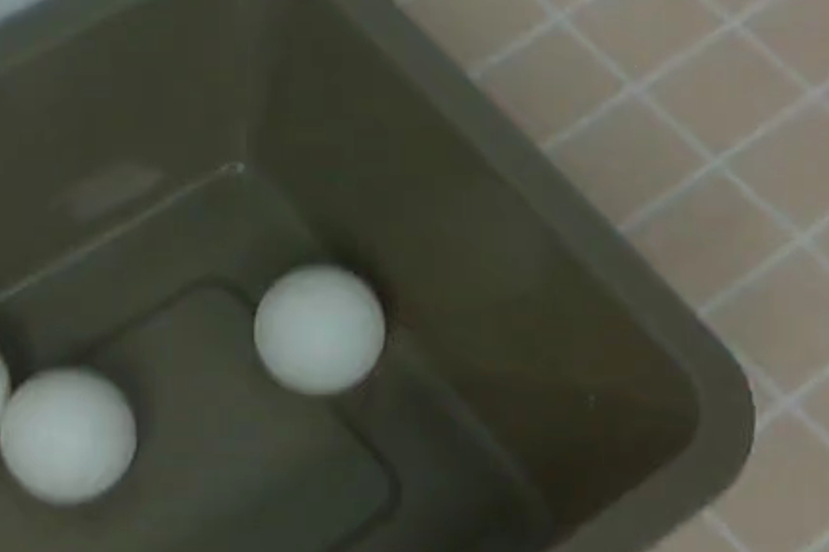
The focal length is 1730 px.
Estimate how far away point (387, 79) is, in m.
0.511
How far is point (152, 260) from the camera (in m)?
0.570
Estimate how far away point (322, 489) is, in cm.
53.2
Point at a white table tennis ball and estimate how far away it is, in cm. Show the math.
Location: (68, 443)
Opposite edges: (19, 483), (116, 386)
Span in the image = √((116 - 19)² + (483 - 386)²) = 137 px
Actual span ≈ 4.0 cm
Depth = focal length · actual span / span in the image = 1730 · 4.0 / 137 = 50.5 cm
